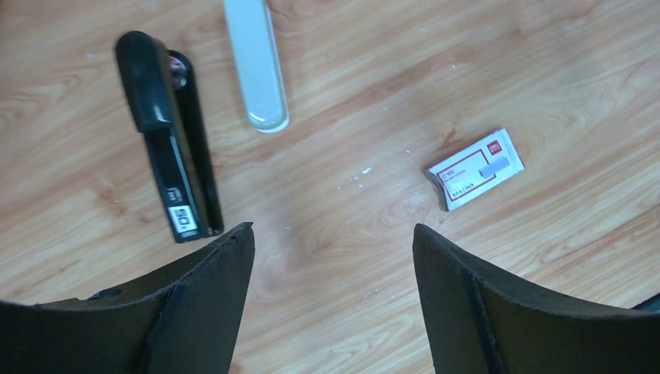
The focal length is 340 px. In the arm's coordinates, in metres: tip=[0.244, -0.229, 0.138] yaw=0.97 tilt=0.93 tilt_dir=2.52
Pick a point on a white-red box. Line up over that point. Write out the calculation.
White-red box: pixel (475, 167)
Where the gripper would land: (328, 217)
Gap right in the picture: about 0.118 m
Gap up in the picture: about 0.042 m
Picture right, in the arm's axes = (cos(yaw), sin(yaw)) = (cos(0.97), sin(0.97)) = (0.565, 0.825)
Picture up, in the arm's axes = (-sin(yaw), cos(yaw)) = (-0.825, 0.565)
Move = gap right * picture right + gap up * picture up = 0.118 * (0.565, 0.825) + 0.042 * (-0.825, 0.565) = (0.032, 0.121) m
Goal = tip + move = (0.244, -0.229) + (0.032, 0.121) = (0.276, -0.108) m
Length of the move = sqrt(0.032^2 + 0.121^2) = 0.125 m
Lined up before moving (within 0.02 m)? 0.125 >= 0.02, so no
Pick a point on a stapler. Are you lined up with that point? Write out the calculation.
Stapler: pixel (167, 140)
Where the gripper would land: (328, 217)
Gap right in the picture: about -0.110 m
Gap up in the picture: about 0.052 m
Picture right, in the arm's axes = (cos(yaw), sin(yaw)) = (cos(0.97), sin(0.97)) = (0.565, 0.825)
Picture up, in the arm's axes = (-sin(yaw), cos(yaw)) = (-0.825, 0.565)
Move = gap right * picture right + gap up * picture up = -0.110 * (0.565, 0.825) + 0.052 * (-0.825, 0.565) = (-0.105, -0.061) m
Goal = tip + move = (0.244, -0.229) + (-0.105, -0.061) = (0.139, -0.290) m
Length of the move = sqrt((-0.105)^2 + (-0.061)^2) = 0.121 m
Lined up (within 0.02 m)? 0.121 >= 0.02, so no
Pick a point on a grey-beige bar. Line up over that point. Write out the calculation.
Grey-beige bar: pixel (257, 66)
Where the gripper would land: (328, 217)
Gap right in the picture: about -0.052 m
Gap up in the picture: about 0.106 m
Picture right, in the arm's axes = (cos(yaw), sin(yaw)) = (cos(0.97), sin(0.97)) = (0.565, 0.825)
Picture up, in the arm's axes = (-sin(yaw), cos(yaw)) = (-0.825, 0.565)
Move = gap right * picture right + gap up * picture up = -0.052 * (0.565, 0.825) + 0.106 * (-0.825, 0.565) = (-0.117, 0.017) m
Goal = tip + move = (0.244, -0.229) + (-0.117, 0.017) = (0.127, -0.212) m
Length of the move = sqrt((-0.117)^2 + 0.017^2) = 0.118 m
Lined up before moving (within 0.02 m)? 0.118 >= 0.02, so no
